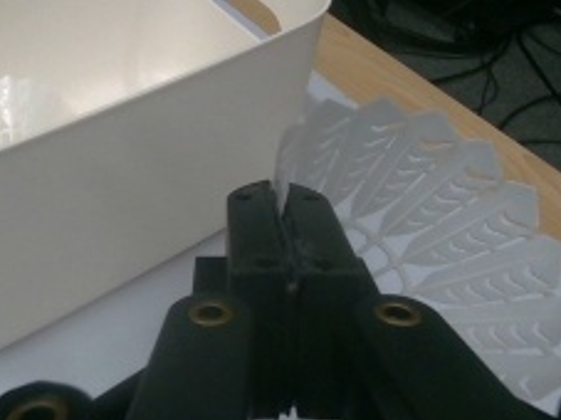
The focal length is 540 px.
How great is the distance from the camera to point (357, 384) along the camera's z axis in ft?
0.23

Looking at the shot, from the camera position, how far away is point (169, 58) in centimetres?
40.4

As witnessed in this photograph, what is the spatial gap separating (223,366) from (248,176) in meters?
0.25

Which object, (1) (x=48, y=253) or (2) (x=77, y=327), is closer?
(1) (x=48, y=253)

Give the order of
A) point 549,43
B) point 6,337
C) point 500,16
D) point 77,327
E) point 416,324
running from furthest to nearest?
point 549,43
point 500,16
point 77,327
point 6,337
point 416,324

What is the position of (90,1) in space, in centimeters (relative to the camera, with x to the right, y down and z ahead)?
(-13.2, -14.5, 35.6)

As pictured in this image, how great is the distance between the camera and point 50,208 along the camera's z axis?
0.21 m

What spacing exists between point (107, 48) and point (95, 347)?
0.22 m

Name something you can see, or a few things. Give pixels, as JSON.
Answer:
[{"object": "white shuttlecock", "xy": [438, 248]}]

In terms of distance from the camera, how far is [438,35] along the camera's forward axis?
5.412 feet

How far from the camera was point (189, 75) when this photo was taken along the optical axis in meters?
0.21

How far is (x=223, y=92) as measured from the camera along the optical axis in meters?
0.23

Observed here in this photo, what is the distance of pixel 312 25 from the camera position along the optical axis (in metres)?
0.25

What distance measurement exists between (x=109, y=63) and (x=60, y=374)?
23.6 cm

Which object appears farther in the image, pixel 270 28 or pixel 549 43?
pixel 549 43

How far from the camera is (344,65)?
0.50 metres

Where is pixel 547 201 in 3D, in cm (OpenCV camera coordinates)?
(19.7, -0.7, 42.6)

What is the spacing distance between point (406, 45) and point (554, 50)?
1.495 feet
